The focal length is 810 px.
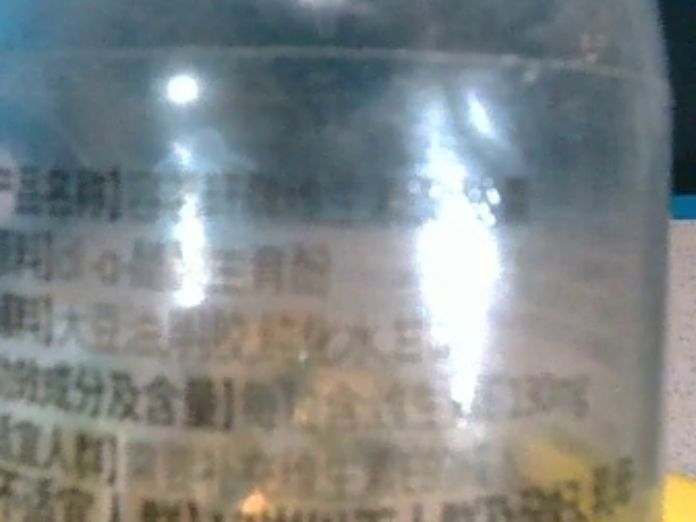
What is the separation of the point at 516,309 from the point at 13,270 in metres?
0.031

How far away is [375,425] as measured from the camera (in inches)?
1.84

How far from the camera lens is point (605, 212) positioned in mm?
54

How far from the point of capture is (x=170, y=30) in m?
0.046

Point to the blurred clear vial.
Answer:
[293,226]

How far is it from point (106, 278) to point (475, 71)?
0.025 meters

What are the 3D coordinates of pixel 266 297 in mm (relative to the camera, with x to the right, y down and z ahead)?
(-5, 2, 46)

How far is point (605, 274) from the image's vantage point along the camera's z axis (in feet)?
0.177

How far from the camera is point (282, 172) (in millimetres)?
47

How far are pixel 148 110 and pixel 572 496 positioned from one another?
35mm

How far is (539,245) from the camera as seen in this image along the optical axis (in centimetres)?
5.1

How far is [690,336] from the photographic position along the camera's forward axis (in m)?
0.482

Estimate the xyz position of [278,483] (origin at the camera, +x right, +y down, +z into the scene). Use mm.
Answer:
(-4, 12, 46)

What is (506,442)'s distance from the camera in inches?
1.94
